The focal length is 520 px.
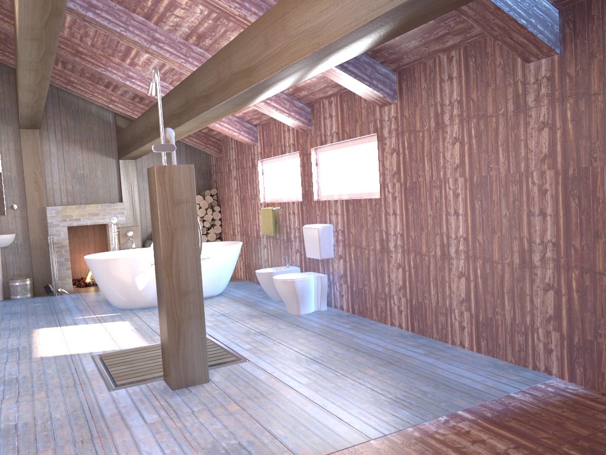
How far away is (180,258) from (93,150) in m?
5.61

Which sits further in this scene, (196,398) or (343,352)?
(343,352)

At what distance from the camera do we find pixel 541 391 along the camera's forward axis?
10.1 feet

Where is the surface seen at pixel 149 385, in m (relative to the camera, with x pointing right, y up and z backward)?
(-1.05, -1.08, -3.59)

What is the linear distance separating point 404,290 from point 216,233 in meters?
4.95

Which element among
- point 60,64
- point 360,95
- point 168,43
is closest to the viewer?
point 360,95

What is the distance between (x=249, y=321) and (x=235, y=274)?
3182mm

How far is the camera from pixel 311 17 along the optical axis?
2.79 m

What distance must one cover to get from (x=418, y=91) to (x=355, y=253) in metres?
1.72

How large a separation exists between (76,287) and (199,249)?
5790mm

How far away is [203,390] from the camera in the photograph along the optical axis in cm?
342

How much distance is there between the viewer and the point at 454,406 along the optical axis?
2.94 metres

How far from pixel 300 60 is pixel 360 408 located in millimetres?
1995

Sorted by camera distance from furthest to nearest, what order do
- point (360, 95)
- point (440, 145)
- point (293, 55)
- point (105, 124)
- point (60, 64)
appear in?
point (105, 124) > point (60, 64) > point (360, 95) > point (440, 145) > point (293, 55)

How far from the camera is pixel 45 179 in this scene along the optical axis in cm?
797

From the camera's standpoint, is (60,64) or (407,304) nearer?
(407,304)

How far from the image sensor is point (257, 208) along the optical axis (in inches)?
290

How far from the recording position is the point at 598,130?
291 centimetres

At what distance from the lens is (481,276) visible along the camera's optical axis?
3.75m

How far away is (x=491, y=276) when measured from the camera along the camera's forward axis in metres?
3.67

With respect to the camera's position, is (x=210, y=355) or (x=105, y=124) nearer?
(x=210, y=355)

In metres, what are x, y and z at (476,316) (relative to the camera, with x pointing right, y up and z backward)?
(1.27, -0.65, -3.83)

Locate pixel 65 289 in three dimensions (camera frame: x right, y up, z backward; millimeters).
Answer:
(-3590, -937, -7950)
